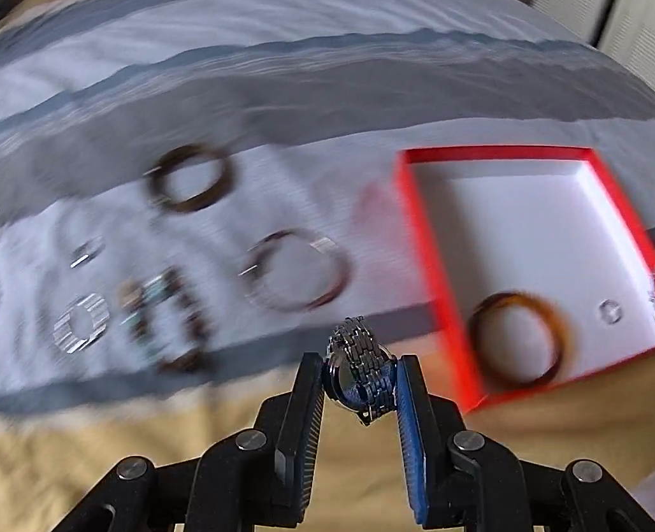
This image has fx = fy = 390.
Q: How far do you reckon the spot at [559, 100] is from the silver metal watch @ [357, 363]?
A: ~51.3 centimeters.
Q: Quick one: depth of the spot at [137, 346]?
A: ~24.4 centimeters.
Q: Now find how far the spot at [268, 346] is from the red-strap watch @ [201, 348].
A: The camera can't see the red-strap watch from here.
